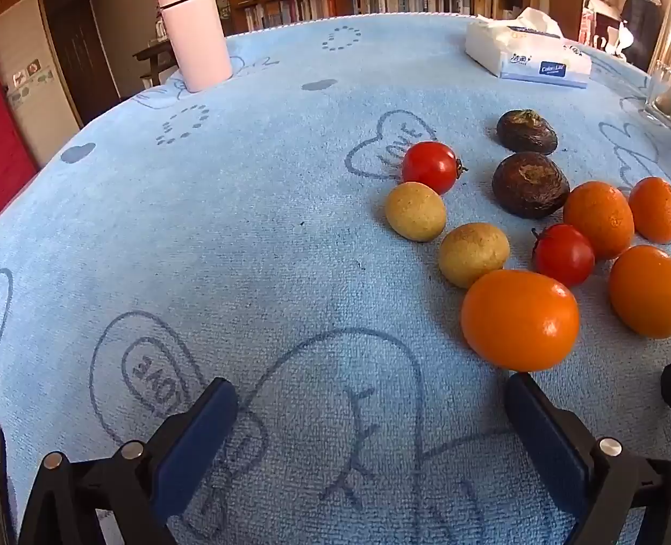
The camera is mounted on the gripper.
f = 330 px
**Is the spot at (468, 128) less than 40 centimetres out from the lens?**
yes

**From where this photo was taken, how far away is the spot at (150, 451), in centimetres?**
7 centimetres

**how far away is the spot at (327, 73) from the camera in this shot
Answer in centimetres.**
29 centimetres

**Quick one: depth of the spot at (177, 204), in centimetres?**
18 centimetres

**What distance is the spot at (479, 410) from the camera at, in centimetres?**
10 centimetres

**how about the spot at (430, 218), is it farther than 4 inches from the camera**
yes

